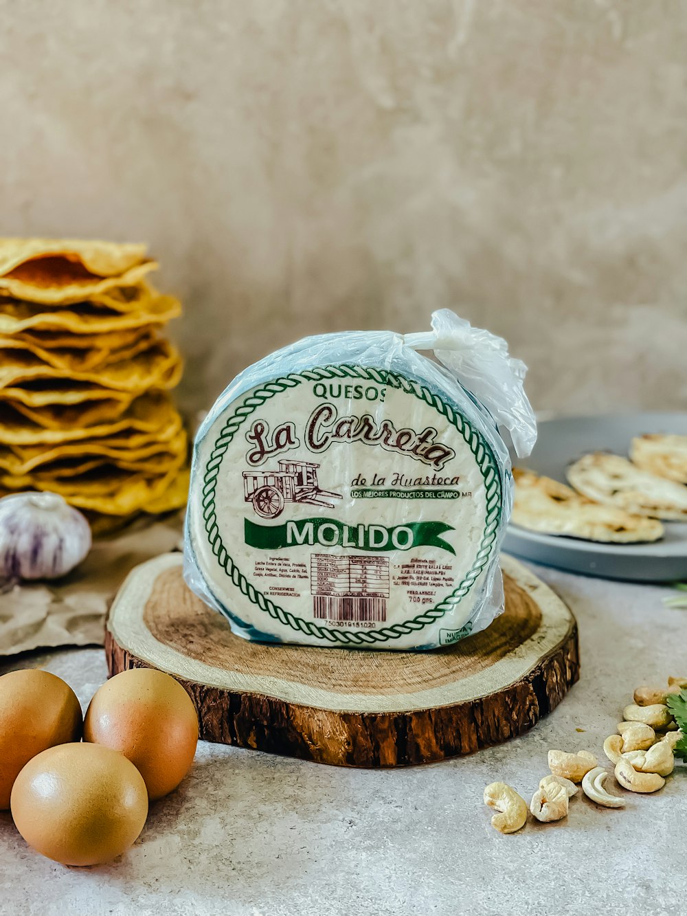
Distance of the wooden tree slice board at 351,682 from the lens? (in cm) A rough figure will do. around 59cm
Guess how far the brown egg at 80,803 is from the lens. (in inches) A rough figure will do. around 19in
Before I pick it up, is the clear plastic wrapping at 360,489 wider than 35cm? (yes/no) no
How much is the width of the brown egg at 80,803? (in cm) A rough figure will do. around 5cm
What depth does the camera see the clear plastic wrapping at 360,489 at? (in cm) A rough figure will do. around 61cm
